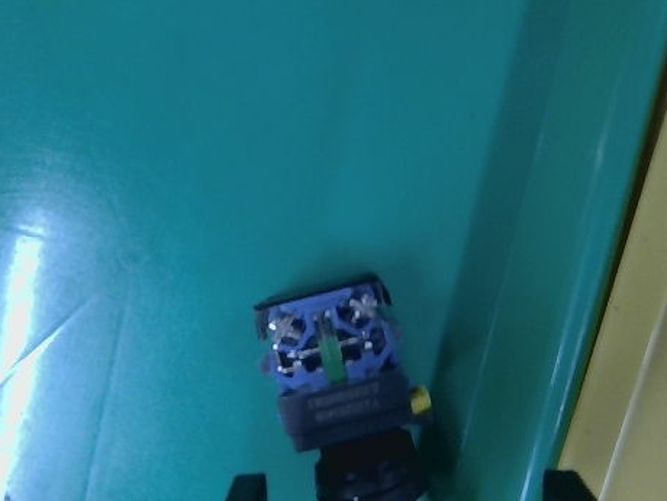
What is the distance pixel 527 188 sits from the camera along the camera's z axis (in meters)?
0.193

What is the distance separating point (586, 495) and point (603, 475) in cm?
3.8

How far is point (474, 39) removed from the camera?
0.628ft

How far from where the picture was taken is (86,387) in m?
0.198

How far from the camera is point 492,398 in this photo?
0.191 m

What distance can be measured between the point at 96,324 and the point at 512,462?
12.4cm

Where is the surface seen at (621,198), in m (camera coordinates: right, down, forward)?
(0.072, -0.013, 0.167)

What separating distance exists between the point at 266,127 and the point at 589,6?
95mm

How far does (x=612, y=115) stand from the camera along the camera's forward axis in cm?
16.8

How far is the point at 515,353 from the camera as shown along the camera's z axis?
0.186m

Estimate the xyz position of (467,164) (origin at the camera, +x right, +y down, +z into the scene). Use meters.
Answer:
(0.039, -0.025, 0.194)

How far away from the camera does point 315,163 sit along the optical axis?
0.636ft

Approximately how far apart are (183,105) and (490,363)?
4.53 inches

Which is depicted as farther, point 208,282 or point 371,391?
point 208,282

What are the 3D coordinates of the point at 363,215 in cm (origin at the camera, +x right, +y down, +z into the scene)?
(0.9, -1.0, 19.5)

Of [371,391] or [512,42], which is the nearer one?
[371,391]

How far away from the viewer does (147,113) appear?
0.635 ft

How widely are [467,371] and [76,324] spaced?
11.5cm

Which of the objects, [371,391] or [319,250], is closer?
[371,391]

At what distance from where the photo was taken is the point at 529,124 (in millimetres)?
193

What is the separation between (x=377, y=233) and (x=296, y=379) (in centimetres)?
5.0
